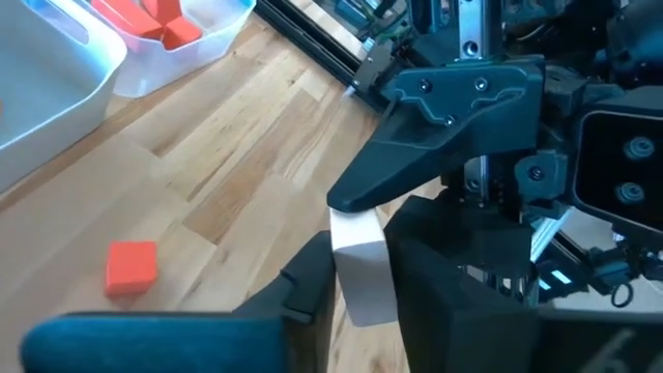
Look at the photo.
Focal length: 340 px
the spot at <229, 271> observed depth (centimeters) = 30.2
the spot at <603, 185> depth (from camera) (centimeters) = 13.0
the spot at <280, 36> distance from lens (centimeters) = 55.6
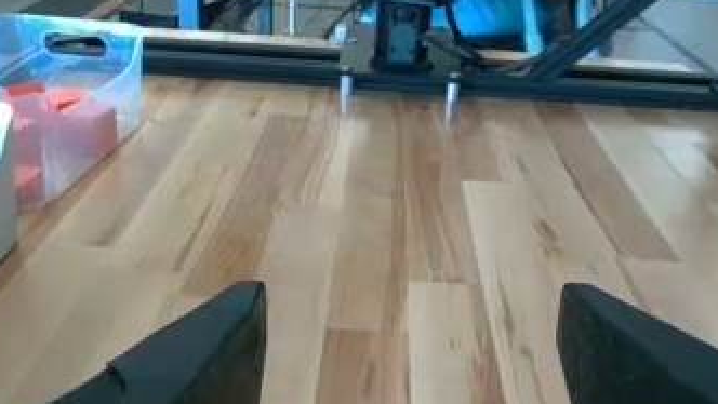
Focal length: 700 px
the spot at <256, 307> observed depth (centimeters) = 9.6
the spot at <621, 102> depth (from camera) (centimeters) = 72.9
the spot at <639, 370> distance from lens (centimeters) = 8.2
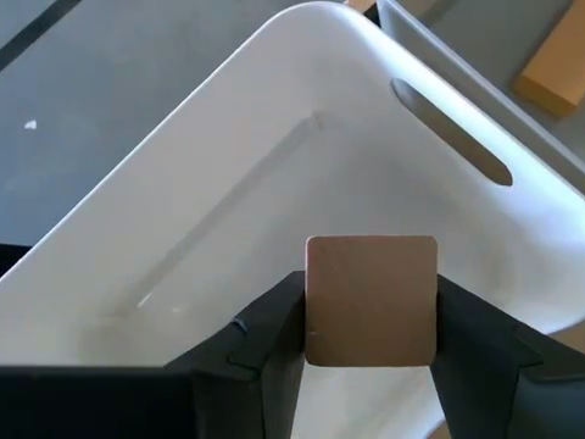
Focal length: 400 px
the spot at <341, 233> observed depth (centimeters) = 20.0
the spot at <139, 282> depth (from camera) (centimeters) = 21.1
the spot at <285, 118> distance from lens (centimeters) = 19.3
